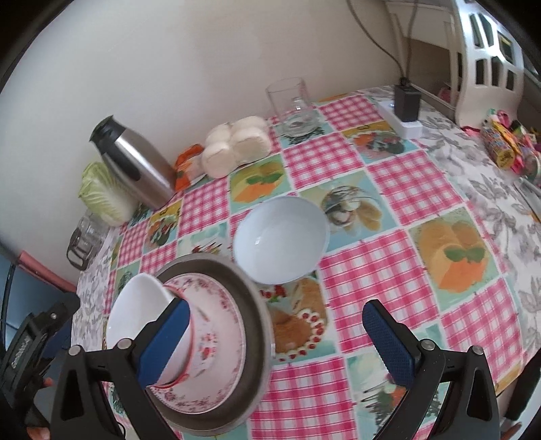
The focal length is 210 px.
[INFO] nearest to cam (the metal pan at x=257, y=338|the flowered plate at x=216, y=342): the metal pan
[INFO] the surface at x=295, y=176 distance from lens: 34.3 cm
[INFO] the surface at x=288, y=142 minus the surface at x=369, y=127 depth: 6.1 cm
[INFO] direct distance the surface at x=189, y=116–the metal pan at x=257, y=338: 56.9 cm
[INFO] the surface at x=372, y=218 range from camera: 25.9 cm
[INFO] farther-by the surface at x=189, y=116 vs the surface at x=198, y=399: 29.8 cm
